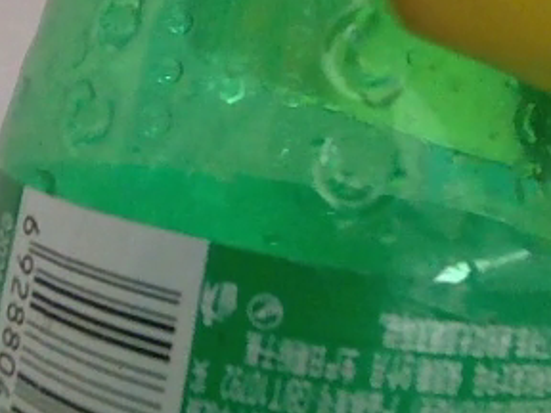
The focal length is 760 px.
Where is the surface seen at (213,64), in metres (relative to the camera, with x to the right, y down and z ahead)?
(-0.004, -0.009, 0.049)

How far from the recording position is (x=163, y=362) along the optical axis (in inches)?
1.85

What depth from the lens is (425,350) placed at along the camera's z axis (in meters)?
0.05

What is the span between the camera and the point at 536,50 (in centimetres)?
3.9

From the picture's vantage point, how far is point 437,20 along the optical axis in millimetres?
45

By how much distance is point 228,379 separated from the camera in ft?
0.15

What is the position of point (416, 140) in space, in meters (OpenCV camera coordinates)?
(0.009, -0.004, 0.049)

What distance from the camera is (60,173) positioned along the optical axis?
5.1 cm

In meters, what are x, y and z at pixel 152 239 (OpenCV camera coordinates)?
(-0.008, 0.002, 0.047)

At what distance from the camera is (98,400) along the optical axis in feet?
0.16

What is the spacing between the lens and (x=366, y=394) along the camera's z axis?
47 mm

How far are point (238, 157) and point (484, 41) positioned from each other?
16 mm

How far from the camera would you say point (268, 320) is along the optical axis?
0.05 metres

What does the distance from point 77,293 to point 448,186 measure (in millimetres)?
25

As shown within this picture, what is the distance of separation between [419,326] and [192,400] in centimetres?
1.5

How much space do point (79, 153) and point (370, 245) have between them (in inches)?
0.80
